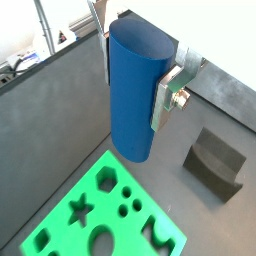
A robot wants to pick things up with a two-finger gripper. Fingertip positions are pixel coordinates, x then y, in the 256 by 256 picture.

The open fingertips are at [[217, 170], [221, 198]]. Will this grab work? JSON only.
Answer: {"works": true}

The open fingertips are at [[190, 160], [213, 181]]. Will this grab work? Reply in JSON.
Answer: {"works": false, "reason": "too_narrow"}

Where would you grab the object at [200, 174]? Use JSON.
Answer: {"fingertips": [[200, 184], [203, 157]]}

